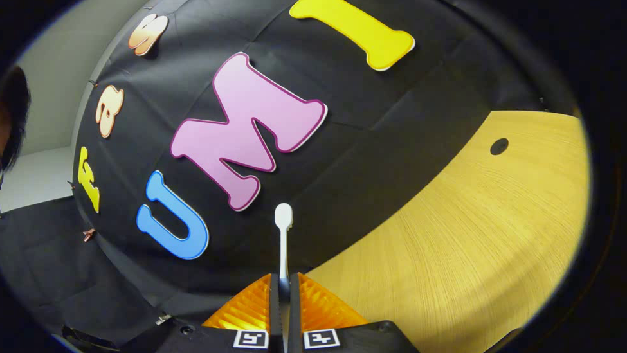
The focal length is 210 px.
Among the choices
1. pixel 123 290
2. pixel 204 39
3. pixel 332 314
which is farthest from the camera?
pixel 123 290

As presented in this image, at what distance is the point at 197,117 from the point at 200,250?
47.3 centimetres

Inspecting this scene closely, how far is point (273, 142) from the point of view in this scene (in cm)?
45.6

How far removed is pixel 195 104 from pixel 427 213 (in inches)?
24.18

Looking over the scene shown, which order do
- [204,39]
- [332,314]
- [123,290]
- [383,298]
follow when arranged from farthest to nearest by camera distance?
[123,290] → [204,39] → [383,298] → [332,314]

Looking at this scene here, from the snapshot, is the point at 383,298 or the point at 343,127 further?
the point at 343,127

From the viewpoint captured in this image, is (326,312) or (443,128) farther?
(443,128)

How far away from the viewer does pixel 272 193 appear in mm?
503

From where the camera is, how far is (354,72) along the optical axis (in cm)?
39.1

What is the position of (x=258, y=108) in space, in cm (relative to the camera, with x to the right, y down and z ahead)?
(-11.7, -17.3, 43.2)

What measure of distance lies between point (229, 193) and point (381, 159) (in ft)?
1.265

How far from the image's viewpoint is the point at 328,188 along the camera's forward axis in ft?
1.614

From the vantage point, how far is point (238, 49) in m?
0.389

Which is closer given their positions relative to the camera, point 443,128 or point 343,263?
point 443,128

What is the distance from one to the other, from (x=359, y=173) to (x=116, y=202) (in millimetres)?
875

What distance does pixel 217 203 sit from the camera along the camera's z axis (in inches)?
20.40

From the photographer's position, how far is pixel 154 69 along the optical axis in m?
0.407

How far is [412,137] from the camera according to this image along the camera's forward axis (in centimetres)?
43.3

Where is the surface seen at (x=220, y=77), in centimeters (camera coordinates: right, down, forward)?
(-21.2, -27.6, 41.3)

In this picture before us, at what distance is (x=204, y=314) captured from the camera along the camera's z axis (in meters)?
0.588

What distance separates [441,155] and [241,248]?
63.1cm

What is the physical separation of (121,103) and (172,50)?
0.283 meters

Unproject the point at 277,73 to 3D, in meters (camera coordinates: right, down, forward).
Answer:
(-0.070, -0.260, 0.406)
